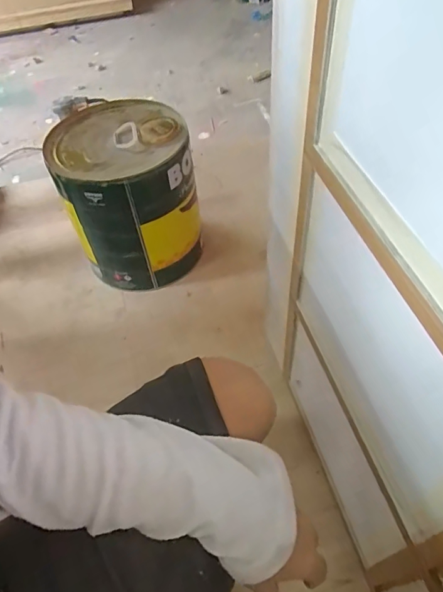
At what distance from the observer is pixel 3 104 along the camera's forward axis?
158.9cm

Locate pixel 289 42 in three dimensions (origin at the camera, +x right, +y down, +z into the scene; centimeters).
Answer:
(6.8, -25.2, 41.9)

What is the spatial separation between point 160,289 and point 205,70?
1215 mm

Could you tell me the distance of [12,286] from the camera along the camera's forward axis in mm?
962

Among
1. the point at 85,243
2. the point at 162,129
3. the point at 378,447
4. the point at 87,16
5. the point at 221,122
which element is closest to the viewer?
the point at 378,447

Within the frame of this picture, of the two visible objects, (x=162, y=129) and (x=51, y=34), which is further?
(x=51, y=34)

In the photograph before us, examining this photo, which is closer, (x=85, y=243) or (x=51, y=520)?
(x=51, y=520)

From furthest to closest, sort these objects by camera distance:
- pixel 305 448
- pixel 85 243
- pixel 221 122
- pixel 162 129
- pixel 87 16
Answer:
1. pixel 87 16
2. pixel 221 122
3. pixel 85 243
4. pixel 162 129
5. pixel 305 448

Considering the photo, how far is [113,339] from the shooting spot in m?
0.880

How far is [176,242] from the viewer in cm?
85.4

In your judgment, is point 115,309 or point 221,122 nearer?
point 115,309

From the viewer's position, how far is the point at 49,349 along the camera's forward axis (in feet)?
2.902

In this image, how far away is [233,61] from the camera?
5.377 ft

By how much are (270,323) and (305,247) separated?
1.193 feet

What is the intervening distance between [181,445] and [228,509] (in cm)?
6.3

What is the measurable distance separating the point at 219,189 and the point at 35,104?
2.949 feet

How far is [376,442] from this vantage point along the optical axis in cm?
43.9

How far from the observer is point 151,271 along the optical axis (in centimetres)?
87.4

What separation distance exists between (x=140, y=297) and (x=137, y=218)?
20.1 centimetres

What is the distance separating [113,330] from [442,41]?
0.764 m

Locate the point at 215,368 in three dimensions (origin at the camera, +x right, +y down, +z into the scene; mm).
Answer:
(-6, 70, 407)

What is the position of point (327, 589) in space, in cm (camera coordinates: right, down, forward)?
(14.6, 40.4, 58.1)

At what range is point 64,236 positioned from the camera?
3.373 feet
